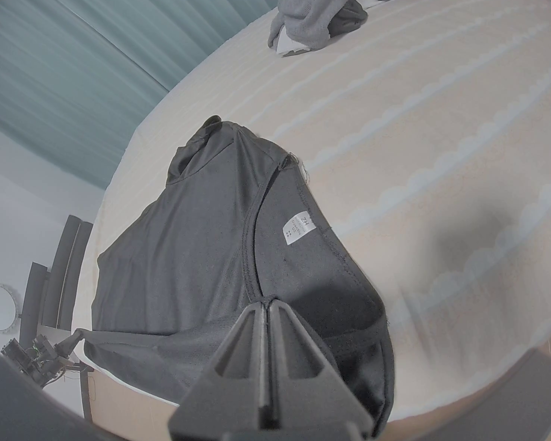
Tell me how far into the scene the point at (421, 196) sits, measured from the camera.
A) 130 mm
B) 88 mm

A

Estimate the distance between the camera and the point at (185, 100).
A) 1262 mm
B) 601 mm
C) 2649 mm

B

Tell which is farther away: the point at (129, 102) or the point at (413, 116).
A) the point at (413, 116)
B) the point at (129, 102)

B

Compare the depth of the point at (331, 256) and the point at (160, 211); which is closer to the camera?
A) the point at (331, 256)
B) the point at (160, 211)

A

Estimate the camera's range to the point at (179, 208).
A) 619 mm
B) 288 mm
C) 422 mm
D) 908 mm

B

